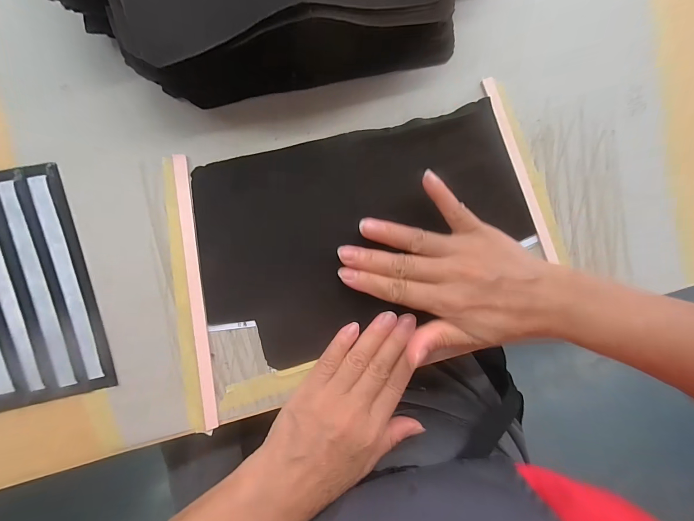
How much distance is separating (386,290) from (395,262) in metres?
0.02

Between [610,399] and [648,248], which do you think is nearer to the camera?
[648,248]

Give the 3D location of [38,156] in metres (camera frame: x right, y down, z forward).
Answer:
(-0.224, -0.075, 0.239)

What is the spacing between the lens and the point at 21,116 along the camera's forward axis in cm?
23.4

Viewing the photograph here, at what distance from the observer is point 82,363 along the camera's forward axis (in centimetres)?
25.3

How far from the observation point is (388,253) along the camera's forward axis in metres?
0.26

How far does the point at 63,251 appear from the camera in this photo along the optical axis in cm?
24.6

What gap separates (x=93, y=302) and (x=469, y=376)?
396 millimetres

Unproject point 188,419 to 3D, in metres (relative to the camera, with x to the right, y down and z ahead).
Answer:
(-0.129, 0.129, 0.267)

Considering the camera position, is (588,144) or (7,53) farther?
(588,144)

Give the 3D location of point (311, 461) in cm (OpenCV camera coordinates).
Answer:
(-2.5, 14.4, 23.7)

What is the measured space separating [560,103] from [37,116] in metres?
0.41

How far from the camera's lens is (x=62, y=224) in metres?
0.24

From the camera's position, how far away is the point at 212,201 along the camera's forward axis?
25.6cm

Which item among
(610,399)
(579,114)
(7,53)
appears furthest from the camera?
(610,399)

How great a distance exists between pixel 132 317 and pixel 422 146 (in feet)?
0.89

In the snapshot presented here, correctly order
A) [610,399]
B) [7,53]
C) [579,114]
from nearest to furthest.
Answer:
[7,53], [579,114], [610,399]

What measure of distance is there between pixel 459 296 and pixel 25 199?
12.73 inches

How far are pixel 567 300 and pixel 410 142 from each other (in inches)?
6.66

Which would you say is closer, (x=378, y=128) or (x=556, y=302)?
(x=556, y=302)

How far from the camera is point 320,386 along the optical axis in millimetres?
258

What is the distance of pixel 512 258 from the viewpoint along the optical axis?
252 mm

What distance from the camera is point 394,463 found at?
287 mm
